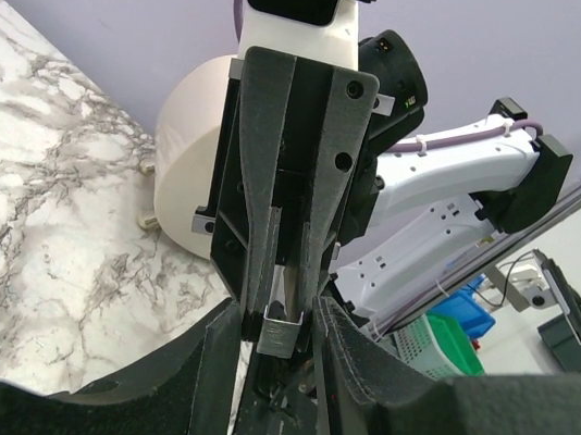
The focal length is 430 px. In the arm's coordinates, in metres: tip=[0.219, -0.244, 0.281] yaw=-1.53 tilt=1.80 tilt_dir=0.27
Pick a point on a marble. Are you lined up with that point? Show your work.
Marble: pixel (61, 293)
Where the gripper would land if lowered vertically: (265, 314)
Gap right in the image ≈ -0.048 m
Gap up in the image ≈ 0.217 m
Image right, in the arm's axes = (cos(yaw), sin(yaw)) = (cos(-1.53), sin(-1.53)) = (0.041, -0.999)
Image up, in the arm's axes = (-sin(yaw), cos(yaw)) = (0.999, 0.041)
Move = gap right × image right + gap up × image up = -0.048 × (0.041, -0.999) + 0.217 × (0.999, 0.041) = (0.215, 0.057) m
Target = tip + move = (0.219, -0.244) + (0.215, 0.057) = (0.434, -0.187) m
Distance to move = √(0.215² + 0.057²) = 0.222 m
Lined up (within 0.02 m)? 0.222 ≥ 0.02, so no
